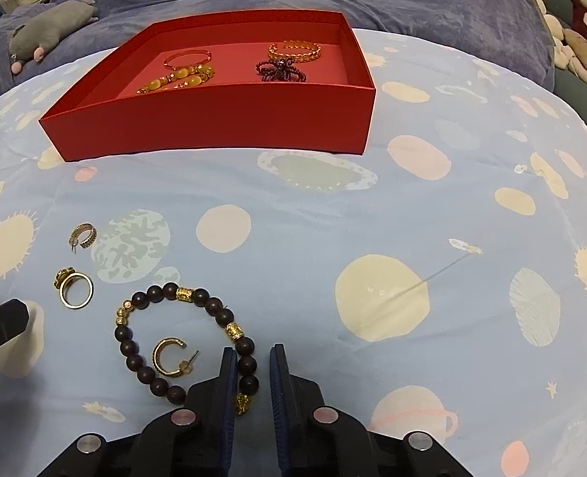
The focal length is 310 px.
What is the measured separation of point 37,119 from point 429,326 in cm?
45.4

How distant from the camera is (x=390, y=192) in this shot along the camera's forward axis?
17.8 cm

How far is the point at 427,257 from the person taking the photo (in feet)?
0.49

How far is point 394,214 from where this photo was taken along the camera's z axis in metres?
0.17

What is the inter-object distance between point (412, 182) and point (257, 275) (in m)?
0.11

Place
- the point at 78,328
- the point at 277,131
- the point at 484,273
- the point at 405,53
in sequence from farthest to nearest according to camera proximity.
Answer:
the point at 405,53
the point at 277,131
the point at 484,273
the point at 78,328

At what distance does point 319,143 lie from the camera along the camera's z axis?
192mm

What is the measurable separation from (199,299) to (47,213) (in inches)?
5.86

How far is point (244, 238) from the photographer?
0.513ft

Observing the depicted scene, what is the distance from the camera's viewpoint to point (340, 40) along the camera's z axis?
32.1 cm

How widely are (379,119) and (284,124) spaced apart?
9.0 centimetres

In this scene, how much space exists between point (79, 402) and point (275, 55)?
34.3 cm

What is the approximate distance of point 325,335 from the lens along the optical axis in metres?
0.13

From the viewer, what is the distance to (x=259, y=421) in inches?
4.10

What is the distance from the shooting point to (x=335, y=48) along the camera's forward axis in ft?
1.06

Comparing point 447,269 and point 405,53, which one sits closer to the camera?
point 447,269

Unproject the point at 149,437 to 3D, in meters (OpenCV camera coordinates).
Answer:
(-0.034, 0.048, 0.057)

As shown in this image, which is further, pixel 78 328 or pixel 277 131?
pixel 277 131

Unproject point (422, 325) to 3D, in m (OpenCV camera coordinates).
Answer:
(0.060, 0.037, 0.129)

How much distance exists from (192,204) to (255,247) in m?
0.05

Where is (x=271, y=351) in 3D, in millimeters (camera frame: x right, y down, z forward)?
(-8, 44, 115)

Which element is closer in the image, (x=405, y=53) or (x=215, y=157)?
(x=215, y=157)

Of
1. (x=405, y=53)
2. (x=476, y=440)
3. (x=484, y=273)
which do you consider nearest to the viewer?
(x=476, y=440)
